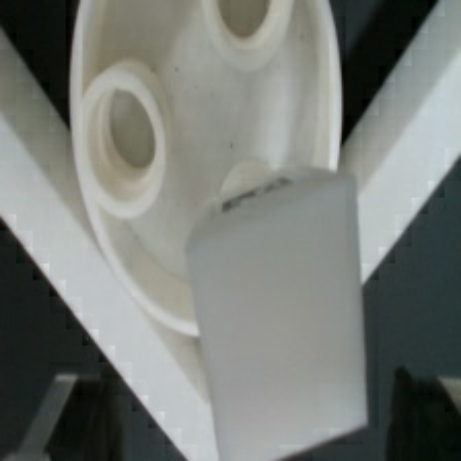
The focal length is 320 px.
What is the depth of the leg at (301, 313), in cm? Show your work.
Real size ≈ 3.6 cm
Edges: (197, 320), (360, 310)
Size in pixels = sqrt((360 - 197)^2 + (320 - 310)^2) = 163 px
Distance = focal length * real size / size in pixels = 320 * 3.6 / 163 = 7.1 cm
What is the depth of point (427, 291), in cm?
18.1
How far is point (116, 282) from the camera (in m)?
0.138
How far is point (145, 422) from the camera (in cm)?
19.1
